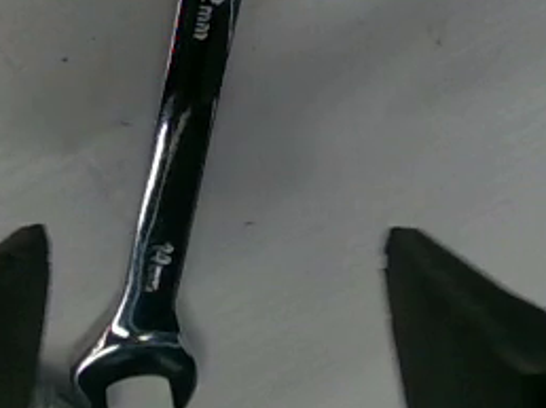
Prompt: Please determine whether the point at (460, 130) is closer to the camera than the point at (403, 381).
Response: No.

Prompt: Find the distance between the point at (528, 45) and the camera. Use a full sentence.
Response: Along the camera's viewing axis, the point at (528, 45) is 16.8 cm out.

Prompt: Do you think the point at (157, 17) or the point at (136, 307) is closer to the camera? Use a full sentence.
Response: Of the point at (157, 17) and the point at (136, 307), the one in front from the camera's view is the point at (157, 17).

